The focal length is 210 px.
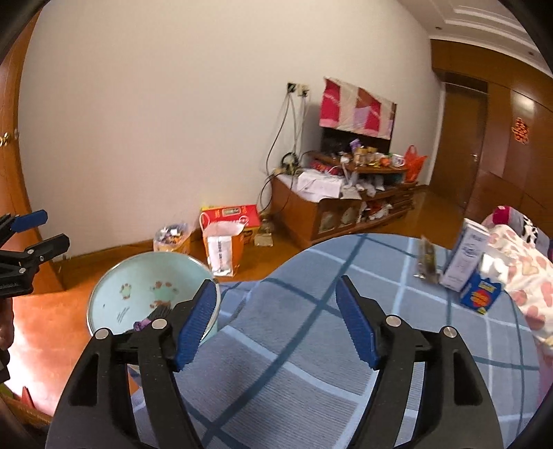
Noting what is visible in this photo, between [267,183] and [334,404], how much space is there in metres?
1.452

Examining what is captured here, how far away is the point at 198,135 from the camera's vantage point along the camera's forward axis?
1.132 meters

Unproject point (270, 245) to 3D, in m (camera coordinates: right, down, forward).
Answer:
(-0.024, 0.126, 1.413)

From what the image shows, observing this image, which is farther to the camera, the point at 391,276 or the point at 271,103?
the point at 271,103

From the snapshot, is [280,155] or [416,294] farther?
[280,155]

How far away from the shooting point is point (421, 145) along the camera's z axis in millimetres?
2518

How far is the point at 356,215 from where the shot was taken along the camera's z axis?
4.723 feet

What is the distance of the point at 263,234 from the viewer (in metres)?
1.490

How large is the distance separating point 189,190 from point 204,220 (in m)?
0.253

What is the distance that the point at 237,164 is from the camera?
1.347 metres

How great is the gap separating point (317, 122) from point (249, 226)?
3.141 feet

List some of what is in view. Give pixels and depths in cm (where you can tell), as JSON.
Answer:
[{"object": "bin", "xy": [114, 304], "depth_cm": 28.6}, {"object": "blue checked bedspread", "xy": [311, 363], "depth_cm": 19.4}, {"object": "flowered quilt", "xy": [518, 269]}, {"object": "white carton", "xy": [465, 256]}, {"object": "dark flat wrapper", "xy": [427, 263], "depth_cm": 33.5}]

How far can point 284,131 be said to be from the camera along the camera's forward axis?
1.385 metres

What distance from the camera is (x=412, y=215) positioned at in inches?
81.99

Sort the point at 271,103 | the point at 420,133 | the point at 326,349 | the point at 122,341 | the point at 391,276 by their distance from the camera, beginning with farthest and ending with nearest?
1. the point at 420,133
2. the point at 271,103
3. the point at 391,276
4. the point at 326,349
5. the point at 122,341

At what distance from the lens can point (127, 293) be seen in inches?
12.63

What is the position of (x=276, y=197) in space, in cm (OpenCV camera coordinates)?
(2.1, -20.6, 149.6)

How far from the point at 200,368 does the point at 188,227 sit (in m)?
1.093
